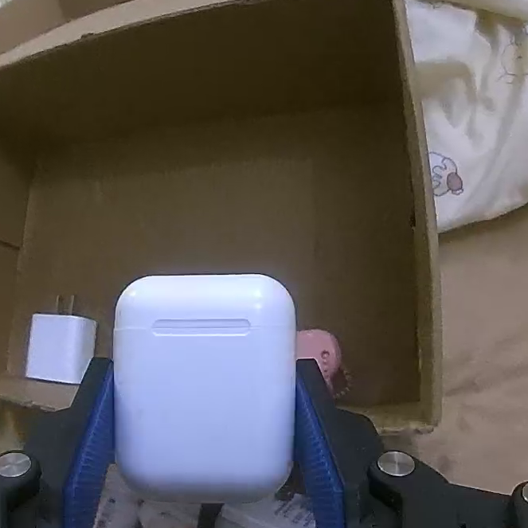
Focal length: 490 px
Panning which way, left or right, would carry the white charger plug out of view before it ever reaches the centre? right
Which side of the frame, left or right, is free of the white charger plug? right
